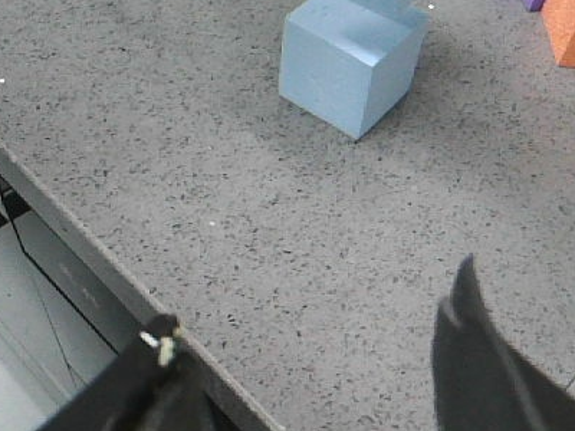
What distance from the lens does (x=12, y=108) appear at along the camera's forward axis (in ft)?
1.344

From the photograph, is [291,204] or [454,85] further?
[454,85]

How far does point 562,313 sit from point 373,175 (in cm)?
12.1

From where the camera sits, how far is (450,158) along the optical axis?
40.9 cm

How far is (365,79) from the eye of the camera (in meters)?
0.375

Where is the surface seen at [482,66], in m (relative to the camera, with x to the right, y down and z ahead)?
(0.128, -0.098, 0.460)

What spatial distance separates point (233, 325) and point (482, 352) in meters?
0.249

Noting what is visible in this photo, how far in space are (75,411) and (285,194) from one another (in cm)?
30.3

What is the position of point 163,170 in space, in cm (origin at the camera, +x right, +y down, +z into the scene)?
(-6.9, -2.5, 39.0)

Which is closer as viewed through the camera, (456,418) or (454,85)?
(456,418)

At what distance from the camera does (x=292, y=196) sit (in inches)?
15.17

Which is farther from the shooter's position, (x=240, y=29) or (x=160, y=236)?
(x=240, y=29)

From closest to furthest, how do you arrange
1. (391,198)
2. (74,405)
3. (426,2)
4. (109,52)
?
1. (74,405)
2. (391,198)
3. (109,52)
4. (426,2)

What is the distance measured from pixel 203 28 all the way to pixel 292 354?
238 millimetres

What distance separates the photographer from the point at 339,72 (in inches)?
15.14

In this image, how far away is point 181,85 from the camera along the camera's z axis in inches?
16.95

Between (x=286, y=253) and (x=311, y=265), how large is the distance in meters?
0.014

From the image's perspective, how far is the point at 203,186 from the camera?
385 millimetres

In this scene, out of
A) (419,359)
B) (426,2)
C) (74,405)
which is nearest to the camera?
(74,405)

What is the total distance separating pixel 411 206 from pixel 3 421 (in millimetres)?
991

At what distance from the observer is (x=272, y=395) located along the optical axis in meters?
0.318

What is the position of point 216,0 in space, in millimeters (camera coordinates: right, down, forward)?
(-49, -149, 483)

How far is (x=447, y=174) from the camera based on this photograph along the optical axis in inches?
15.81
